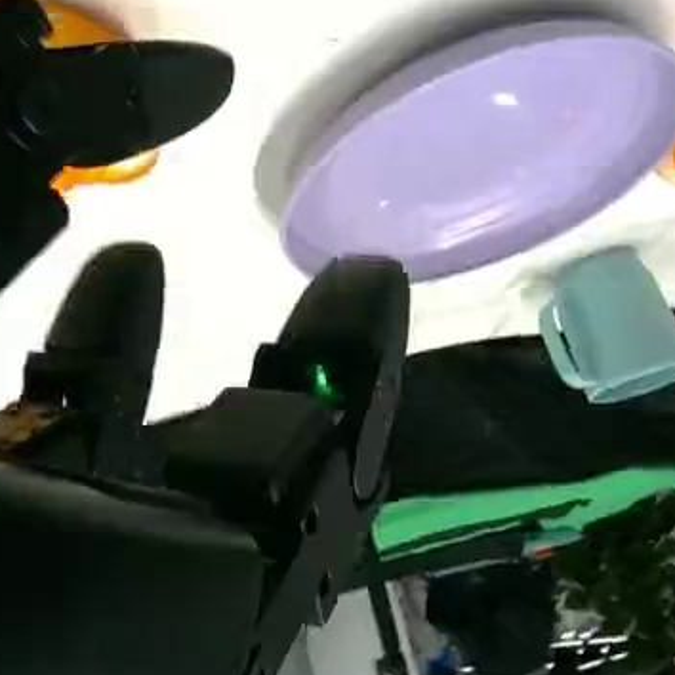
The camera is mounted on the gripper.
Operator: Would it be wrong to say the mug at pixel (611, 330) is in the left half of the picture?
1. no 2. yes
Robot: 2. yes
Operator: Suppose the image were accidentally flipped left-to-right. On which side of centre would the mug at pixel (611, 330) then be, right or left?
1. left 2. right
Robot: 1. left
